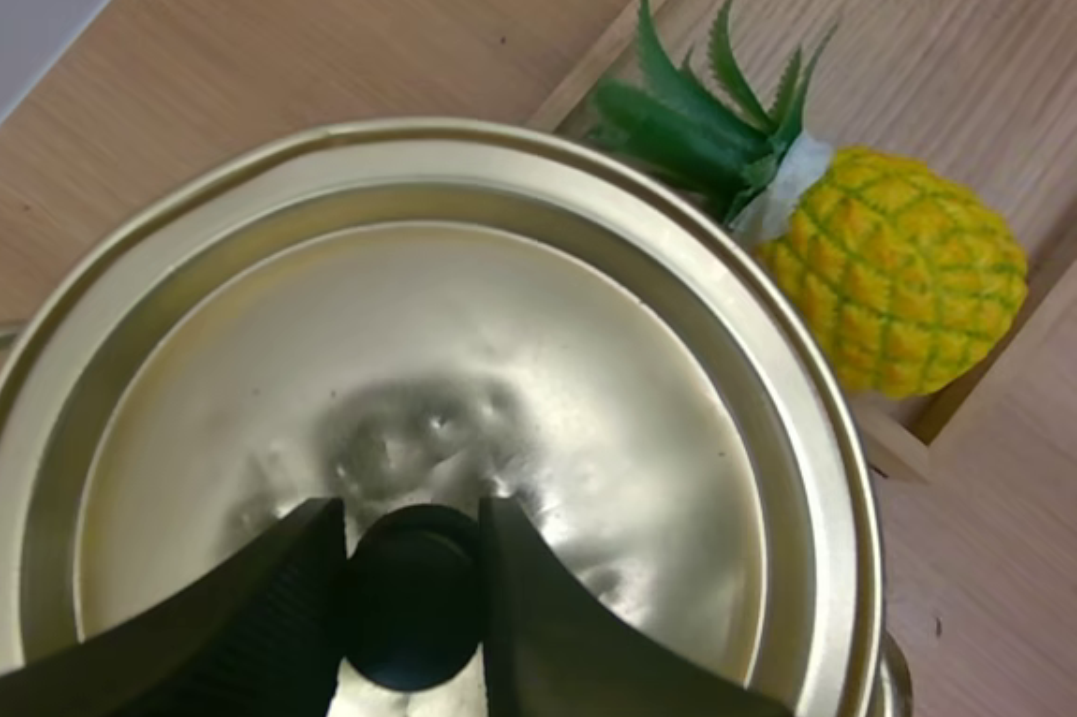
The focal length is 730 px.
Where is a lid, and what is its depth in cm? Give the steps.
Position in the image: (388, 315)
Opposite edges: (2, 379), (864, 470)
Apparent size = sqrt((864 - 2)^2 + (470 - 379)^2) = 867 px
Actual size: about 15.8 cm
Distance = focal length * actual size / apparent size = 730 * 15.8 / 867 = 13.3 cm
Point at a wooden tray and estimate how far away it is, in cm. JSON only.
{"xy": [950, 62], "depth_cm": 23.7}
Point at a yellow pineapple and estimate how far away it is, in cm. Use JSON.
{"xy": [903, 274], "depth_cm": 17.5}
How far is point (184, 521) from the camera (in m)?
0.145
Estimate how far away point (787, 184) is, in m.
0.186
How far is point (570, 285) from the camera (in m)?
0.144
